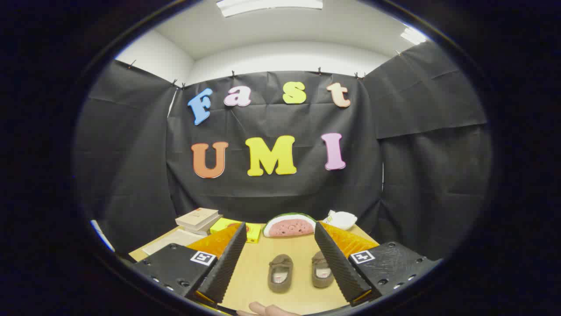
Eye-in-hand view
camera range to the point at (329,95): 105.7 cm
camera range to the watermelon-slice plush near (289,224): 64.9 cm
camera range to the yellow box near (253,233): 63.9 cm
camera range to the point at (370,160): 97.5 cm
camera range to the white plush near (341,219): 64.9 cm
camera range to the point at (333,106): 104.3 cm
